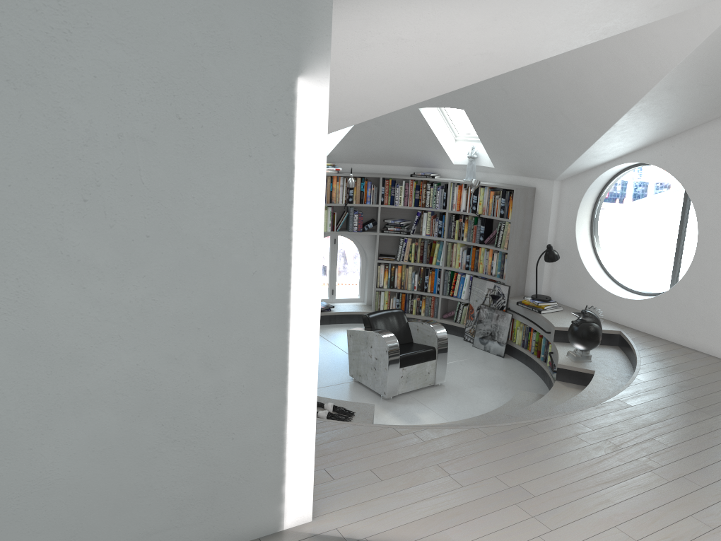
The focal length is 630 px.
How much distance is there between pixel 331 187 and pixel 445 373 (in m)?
2.92

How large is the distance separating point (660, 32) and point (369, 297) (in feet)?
18.3

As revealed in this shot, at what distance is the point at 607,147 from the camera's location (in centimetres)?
624

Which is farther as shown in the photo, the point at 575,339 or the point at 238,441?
the point at 575,339

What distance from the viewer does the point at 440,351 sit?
6.65 m

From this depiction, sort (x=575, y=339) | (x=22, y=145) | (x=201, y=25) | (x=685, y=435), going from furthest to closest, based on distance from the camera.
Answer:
(x=575, y=339)
(x=685, y=435)
(x=201, y=25)
(x=22, y=145)

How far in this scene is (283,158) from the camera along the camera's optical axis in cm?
274

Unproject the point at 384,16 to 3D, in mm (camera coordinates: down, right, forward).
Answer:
(-1241, 119, 3028)

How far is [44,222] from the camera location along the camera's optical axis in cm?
231

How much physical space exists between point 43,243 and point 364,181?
617 cm

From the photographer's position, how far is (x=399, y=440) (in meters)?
4.15

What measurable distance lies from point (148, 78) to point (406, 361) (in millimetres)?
4540

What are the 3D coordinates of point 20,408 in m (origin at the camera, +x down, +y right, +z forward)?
(0.53, -1.30, 2.41)

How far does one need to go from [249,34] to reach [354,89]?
1373 mm

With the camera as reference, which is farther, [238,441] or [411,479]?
[411,479]

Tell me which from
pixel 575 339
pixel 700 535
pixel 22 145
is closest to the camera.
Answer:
pixel 22 145

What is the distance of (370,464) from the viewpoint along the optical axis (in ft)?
12.6

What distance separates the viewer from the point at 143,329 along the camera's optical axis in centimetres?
259

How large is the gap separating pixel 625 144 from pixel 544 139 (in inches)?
30.8

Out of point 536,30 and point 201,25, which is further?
point 536,30

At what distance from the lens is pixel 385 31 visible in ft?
10.4

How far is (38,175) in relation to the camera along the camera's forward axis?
2.26m

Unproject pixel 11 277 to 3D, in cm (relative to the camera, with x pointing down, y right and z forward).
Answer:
(3, -128, 229)
